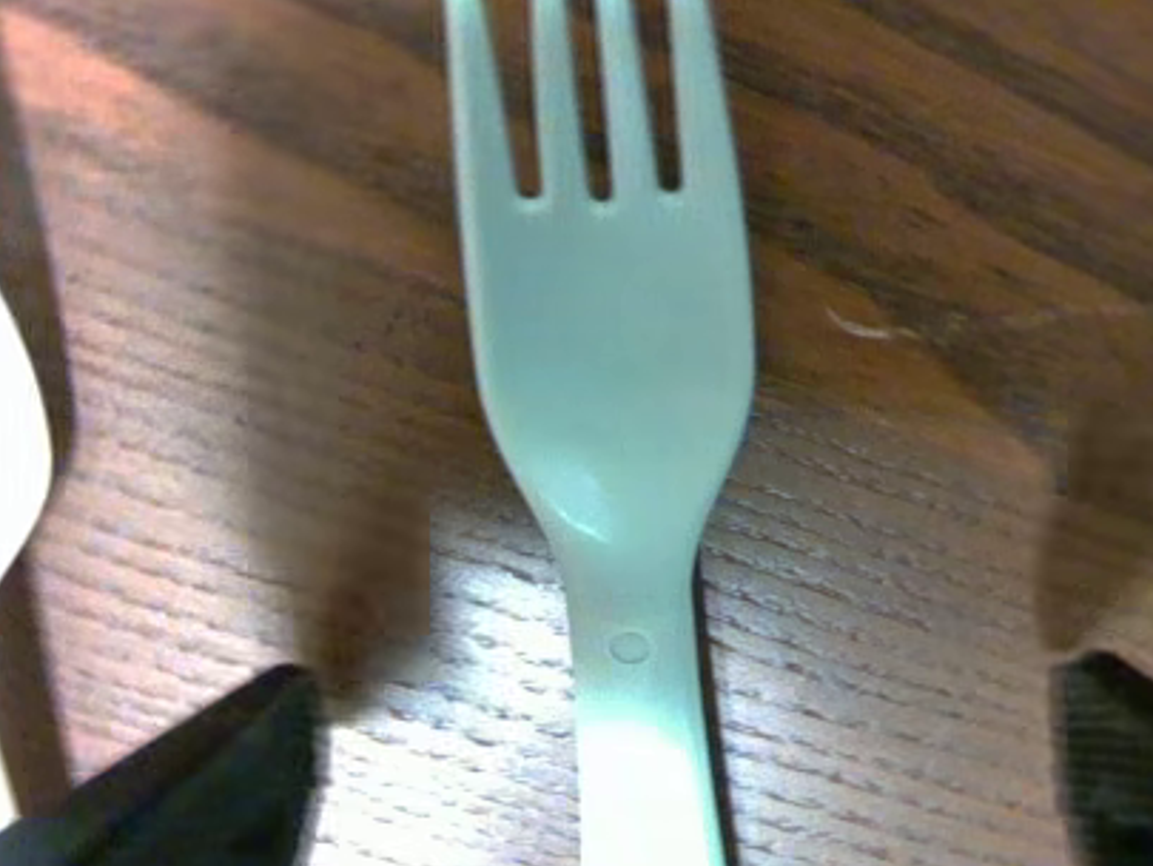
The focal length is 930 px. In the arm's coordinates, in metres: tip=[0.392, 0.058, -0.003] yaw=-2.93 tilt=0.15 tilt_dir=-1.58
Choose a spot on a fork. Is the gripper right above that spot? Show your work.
Fork: pixel (610, 289)
Where the gripper would land: (698, 668)
Gap right in the picture ≈ -0.009 m
Gap up in the picture ≈ 0.042 m
Picture right, in the arm's axes = (cos(yaw), sin(yaw)) = (cos(-2.93), sin(-2.93)) = (-0.978, -0.210)
Picture up, in the arm's axes = (-sin(yaw), cos(yaw)) = (0.210, -0.978)
Move = gap right * picture right + gap up * picture up = -0.009 * (-0.978, -0.210) + 0.042 * (0.210, -0.978) = (0.018, -0.039) m
New position = tip + move = (0.392, 0.058) + (0.018, -0.039) = (0.410, 0.019) m
Distance to move = sqrt(0.018^2 + (-0.039)^2) = 0.043 m
Lined up (within 0.02 m)? 0.043 >= 0.02, so no
